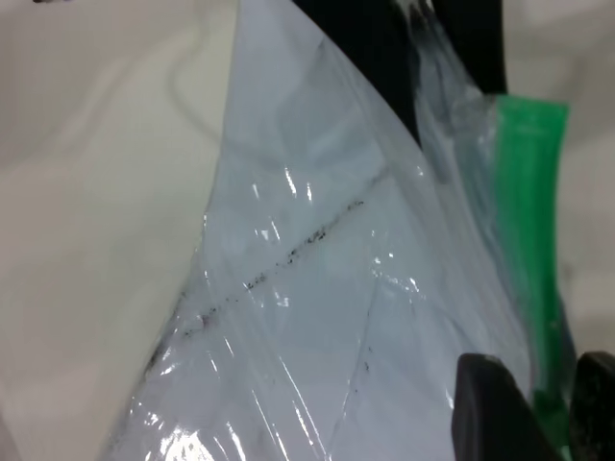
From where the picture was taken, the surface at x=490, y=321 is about 0.24 meters away.
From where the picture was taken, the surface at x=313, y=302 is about 0.28 meters away.
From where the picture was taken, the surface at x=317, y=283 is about 0.28 meters away.
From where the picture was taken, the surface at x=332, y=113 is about 0.30 meters away.
